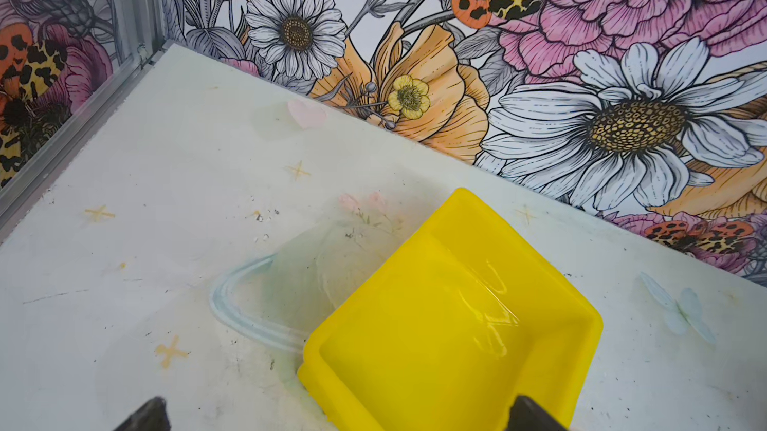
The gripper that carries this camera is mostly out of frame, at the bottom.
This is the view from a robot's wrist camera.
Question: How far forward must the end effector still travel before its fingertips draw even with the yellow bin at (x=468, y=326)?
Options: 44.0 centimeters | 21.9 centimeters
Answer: 21.9 centimeters

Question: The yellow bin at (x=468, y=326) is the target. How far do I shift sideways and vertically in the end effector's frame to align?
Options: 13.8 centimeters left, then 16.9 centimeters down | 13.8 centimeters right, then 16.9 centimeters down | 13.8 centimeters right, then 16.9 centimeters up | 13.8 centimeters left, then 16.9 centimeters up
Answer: 13.8 centimeters right, then 16.9 centimeters down

